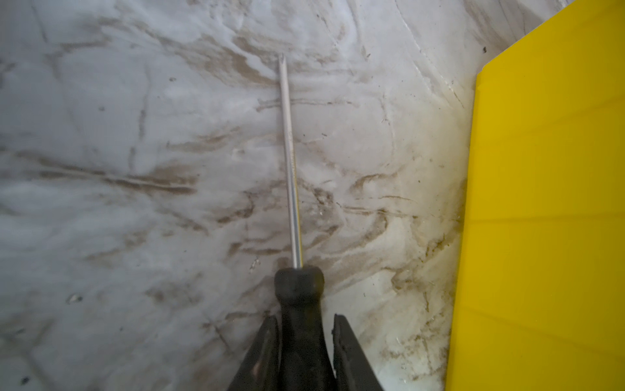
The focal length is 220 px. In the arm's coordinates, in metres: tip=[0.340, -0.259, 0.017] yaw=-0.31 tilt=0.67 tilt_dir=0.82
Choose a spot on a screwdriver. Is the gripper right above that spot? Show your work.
Screwdriver: at (299, 291)
Where the gripper would land: (308, 325)
Gap right in the image ≈ -0.006 m
Gap up in the image ≈ 0.015 m
Image right, in the arm's axes = (cos(yaw), sin(yaw)) = (cos(-0.31), sin(-0.31)) = (0.952, -0.305)
Image up, in the arm's axes = (-sin(yaw), cos(yaw)) = (0.305, 0.952)
Move = gap right × image right + gap up × image up = -0.006 × (0.952, -0.305) + 0.015 × (0.305, 0.952) = (-0.001, 0.016) m
Target = tip + move = (0.340, -0.259) + (-0.001, 0.016) = (0.339, -0.243) m
Distance to move = √((-0.001)² + 0.016²) = 0.016 m
Lined up (within 0.02 m)? 0.016 < 0.02, so yes
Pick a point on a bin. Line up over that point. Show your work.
Bin: at (541, 203)
Where the gripper would land: (308, 325)
Gap right in the image ≈ 0.097 m
Gap up in the image ≈ 0.048 m
Image right, in the arm's axes = (cos(yaw), sin(yaw)) = (cos(-0.31), sin(-0.31)) = (0.952, -0.305)
Image up, in the arm's axes = (-sin(yaw), cos(yaw)) = (0.305, 0.952)
Move = gap right × image right + gap up × image up = 0.097 × (0.952, -0.305) + 0.048 × (0.305, 0.952) = (0.107, 0.016) m
Target = tip + move = (0.340, -0.259) + (0.107, 0.016) = (0.447, -0.243) m
Distance to move = √(0.107² + 0.016²) = 0.108 m
Lined up before the move (within 0.02 m)? 0.108 ≥ 0.02, so no
